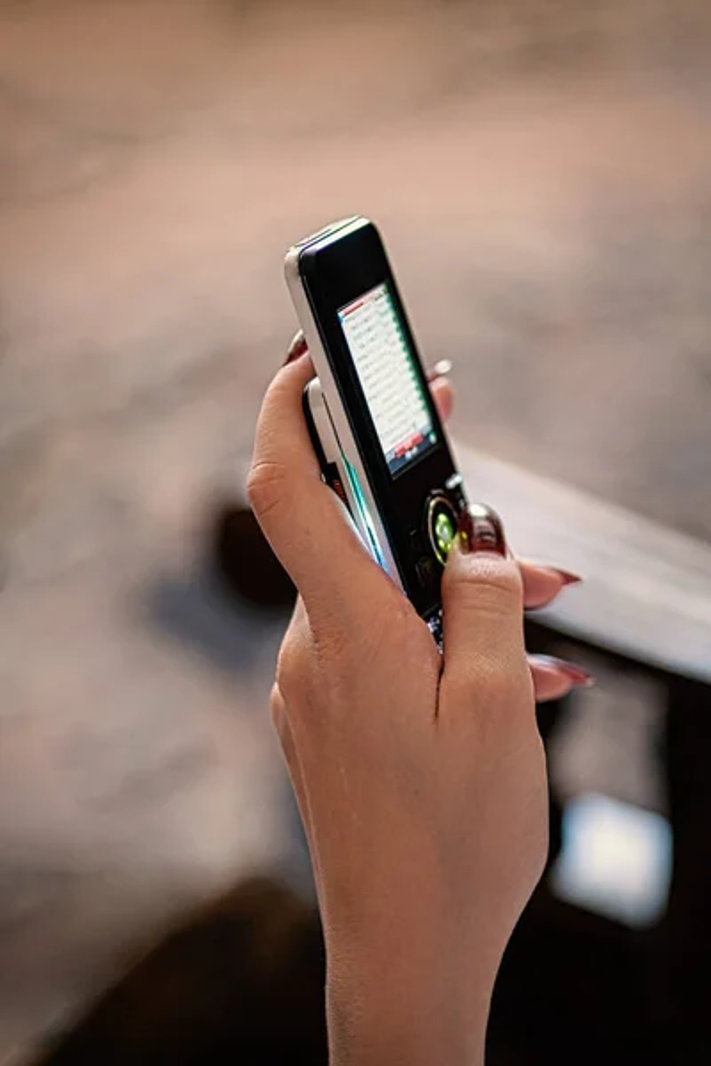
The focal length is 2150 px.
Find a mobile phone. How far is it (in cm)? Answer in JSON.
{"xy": [374, 409], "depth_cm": 49.0}
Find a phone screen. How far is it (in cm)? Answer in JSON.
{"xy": [388, 377], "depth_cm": 50.2}
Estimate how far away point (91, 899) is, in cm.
57.7
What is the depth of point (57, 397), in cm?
74.0
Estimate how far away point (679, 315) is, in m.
0.74
